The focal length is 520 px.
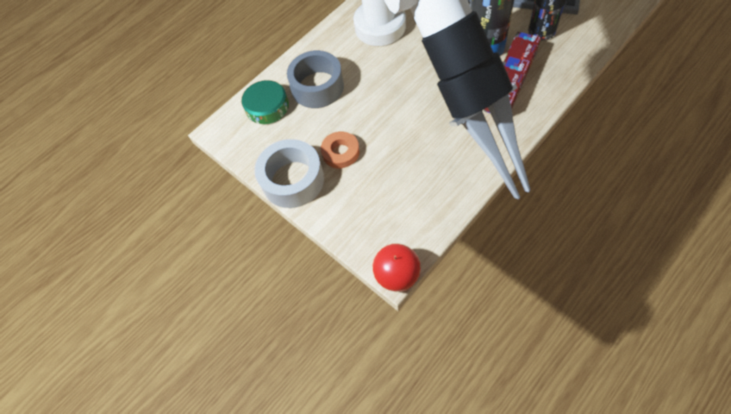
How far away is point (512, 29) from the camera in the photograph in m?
1.025

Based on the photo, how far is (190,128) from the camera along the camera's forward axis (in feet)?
6.628

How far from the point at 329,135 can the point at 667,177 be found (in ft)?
4.432

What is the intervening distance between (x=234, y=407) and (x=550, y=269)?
3.450ft

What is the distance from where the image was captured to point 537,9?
95.1 cm

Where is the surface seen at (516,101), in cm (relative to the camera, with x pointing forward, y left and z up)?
(94.3, -27.7, 19.3)

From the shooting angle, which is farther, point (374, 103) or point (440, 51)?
point (374, 103)

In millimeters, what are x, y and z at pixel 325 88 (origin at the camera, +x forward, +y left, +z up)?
(937, 73, 215)

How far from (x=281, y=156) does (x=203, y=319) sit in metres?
0.952

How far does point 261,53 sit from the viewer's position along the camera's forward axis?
2.172 meters

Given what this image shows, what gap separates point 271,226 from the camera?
5.863ft

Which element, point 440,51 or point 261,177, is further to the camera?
point 261,177

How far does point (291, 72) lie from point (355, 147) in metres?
0.198

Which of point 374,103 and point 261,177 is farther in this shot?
point 374,103

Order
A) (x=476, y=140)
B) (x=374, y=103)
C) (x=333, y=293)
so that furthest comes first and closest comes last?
(x=333, y=293) > (x=374, y=103) > (x=476, y=140)

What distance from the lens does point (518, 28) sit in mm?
1025

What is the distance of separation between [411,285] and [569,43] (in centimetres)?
58.7

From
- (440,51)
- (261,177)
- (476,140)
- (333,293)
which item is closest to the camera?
(440,51)

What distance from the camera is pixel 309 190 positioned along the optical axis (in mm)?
858

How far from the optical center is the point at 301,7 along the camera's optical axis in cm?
228.1

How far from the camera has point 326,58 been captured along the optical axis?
38.34 inches

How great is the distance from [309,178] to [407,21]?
435 mm

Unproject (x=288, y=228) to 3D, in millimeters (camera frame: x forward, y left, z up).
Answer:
(1778, 266, -73)
